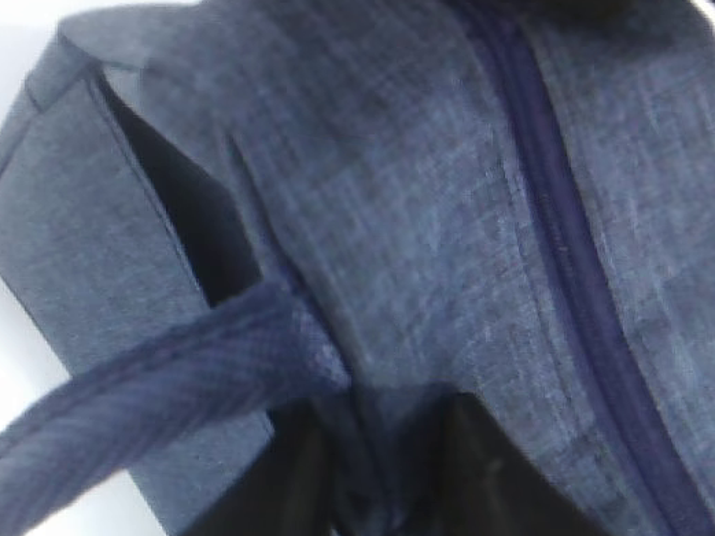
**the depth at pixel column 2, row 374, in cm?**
22.8 centimetres.

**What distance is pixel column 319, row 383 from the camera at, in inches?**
4.0 inches.

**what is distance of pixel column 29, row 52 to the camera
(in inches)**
9.0 inches.

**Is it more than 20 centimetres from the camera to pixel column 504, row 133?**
No.

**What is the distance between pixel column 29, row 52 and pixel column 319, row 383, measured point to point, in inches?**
7.3 inches.

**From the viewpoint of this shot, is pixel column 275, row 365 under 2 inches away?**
No.

